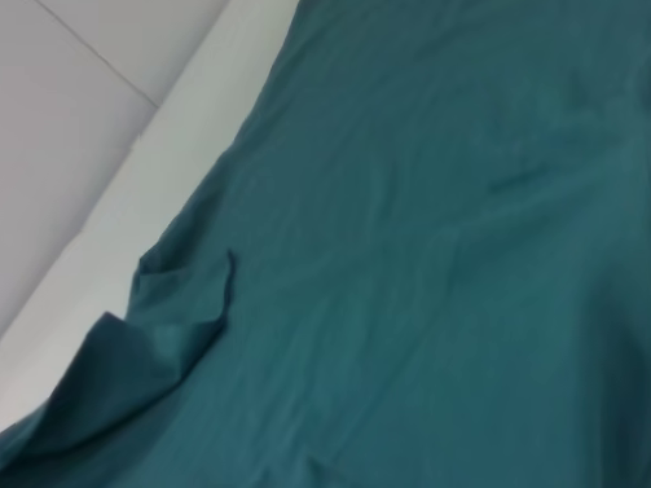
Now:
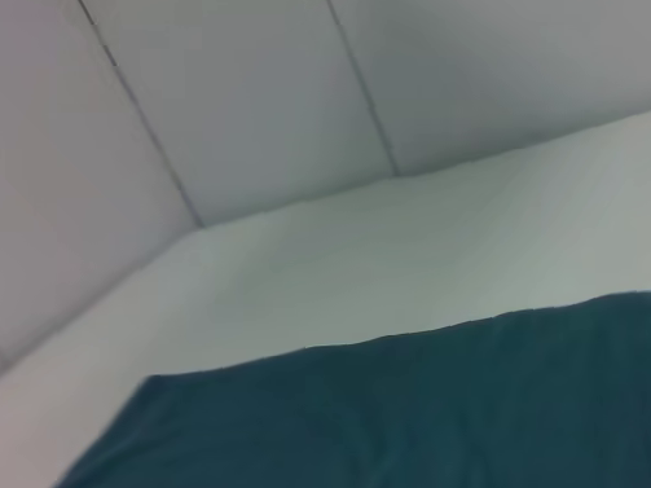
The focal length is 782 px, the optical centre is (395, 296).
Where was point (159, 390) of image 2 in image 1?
[286, 64]
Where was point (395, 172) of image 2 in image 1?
out of view
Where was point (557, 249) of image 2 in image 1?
out of view
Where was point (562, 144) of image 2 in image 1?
out of view
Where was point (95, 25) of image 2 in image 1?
out of view
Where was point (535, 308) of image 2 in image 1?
out of view
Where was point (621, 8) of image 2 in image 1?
out of view
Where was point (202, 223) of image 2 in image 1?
out of view
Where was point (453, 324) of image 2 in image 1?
out of view
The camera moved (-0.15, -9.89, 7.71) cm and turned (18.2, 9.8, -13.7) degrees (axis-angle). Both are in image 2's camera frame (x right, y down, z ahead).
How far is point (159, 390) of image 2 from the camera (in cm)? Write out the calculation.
In image 1: (286, 64)
Lens distortion: small
Without the rotation = (286, 64) rotated by (-18.2, -9.8, 13.7) degrees = (183, 279)
Disparity in y = 279 - 390 = -111 px
Pixels from centre = 279 - 296 = -17 px
Depth = (focal length × move down - pixels from centre × move ahead) / disparity = (782 × (-9.89) - (-17) × 7.71) / (-111) = (-7733.98 - (-131.07)) / (-111) = -7602.91 / (-111) = 68.5 cm
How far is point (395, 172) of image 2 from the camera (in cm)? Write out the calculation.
In image 1: out of view, so can't triangulate
Depth by eye ≈ 102.7 cm
